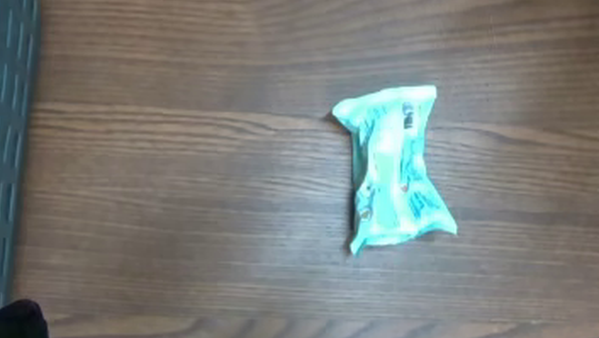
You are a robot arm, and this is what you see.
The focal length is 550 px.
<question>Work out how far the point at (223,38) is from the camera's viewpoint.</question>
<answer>Somewhere near 46 cm.</answer>
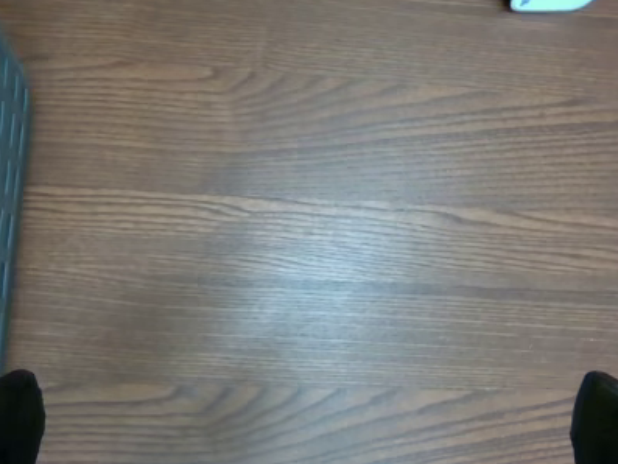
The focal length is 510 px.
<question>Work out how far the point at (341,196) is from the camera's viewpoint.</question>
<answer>Somewhere near 46 cm.</answer>
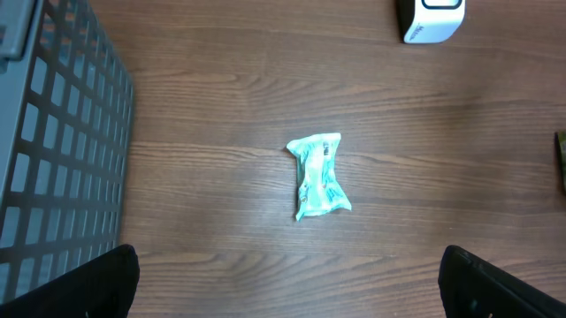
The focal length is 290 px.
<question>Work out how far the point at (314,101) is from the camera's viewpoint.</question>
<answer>Somewhere near 48 cm.</answer>
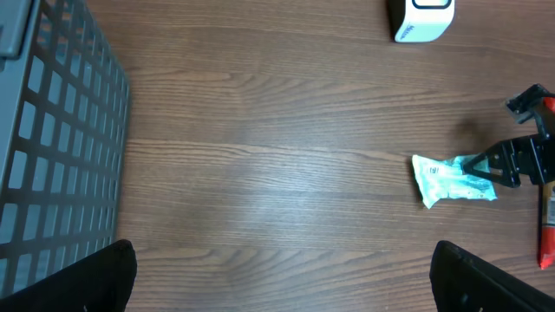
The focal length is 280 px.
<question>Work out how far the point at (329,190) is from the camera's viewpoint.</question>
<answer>Somewhere near 45 cm.</answer>
